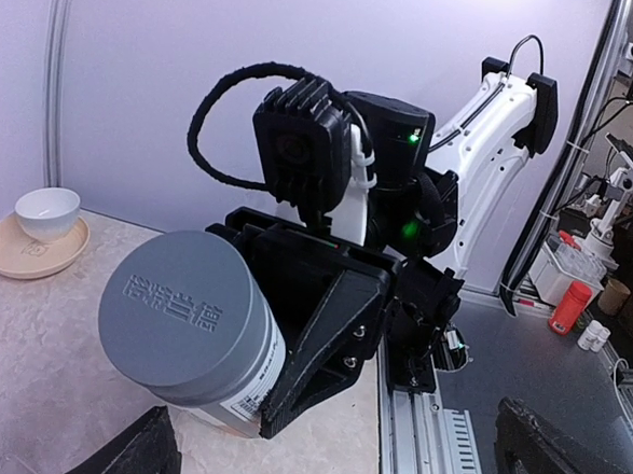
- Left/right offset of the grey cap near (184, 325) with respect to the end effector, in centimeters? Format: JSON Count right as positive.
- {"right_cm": -4.1}
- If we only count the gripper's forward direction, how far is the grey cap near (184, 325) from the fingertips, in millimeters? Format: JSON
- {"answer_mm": 14}
